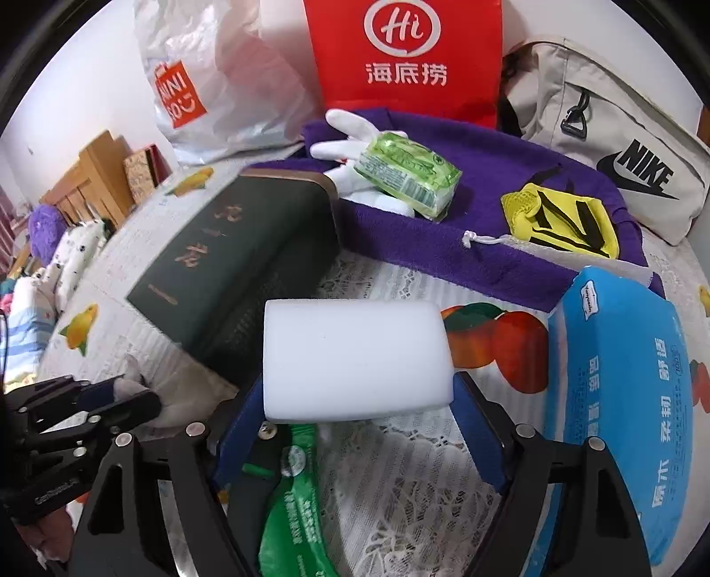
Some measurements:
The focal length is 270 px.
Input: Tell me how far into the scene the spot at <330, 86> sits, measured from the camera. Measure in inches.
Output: 10.7
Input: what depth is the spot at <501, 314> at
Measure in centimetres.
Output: 15.5
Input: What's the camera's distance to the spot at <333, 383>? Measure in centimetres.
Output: 10.0
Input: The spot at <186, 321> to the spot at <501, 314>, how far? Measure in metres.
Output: 0.171
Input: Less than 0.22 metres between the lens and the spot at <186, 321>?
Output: yes
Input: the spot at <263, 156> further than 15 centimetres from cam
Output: yes
